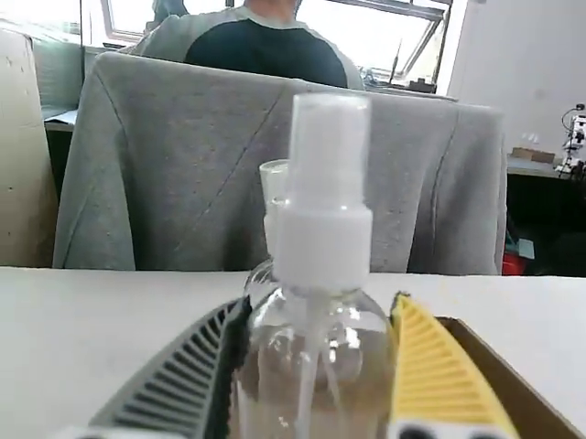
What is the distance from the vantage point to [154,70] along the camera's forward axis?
388mm

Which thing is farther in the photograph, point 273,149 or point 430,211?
point 430,211

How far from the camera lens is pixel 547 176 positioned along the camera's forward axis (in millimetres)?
1959

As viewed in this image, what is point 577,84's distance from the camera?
94.78 inches

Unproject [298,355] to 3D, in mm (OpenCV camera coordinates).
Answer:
(1, 32, 97)

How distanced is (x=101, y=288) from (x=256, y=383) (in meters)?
0.316

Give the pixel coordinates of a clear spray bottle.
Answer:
(316, 358)

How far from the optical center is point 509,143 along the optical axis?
2.480 meters

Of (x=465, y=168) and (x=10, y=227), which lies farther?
(x=10, y=227)

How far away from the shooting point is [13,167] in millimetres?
1093

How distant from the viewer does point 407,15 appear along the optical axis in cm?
237.2

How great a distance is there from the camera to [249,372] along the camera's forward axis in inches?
4.03

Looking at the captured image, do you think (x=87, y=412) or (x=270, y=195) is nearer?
(x=270, y=195)

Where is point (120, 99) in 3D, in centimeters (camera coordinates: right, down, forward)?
(-16.4, -11.5, 39.3)

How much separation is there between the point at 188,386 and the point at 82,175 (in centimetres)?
37.4

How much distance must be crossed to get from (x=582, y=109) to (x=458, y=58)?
0.782 meters

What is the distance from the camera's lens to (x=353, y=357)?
97 mm

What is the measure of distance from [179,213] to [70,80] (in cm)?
186.2
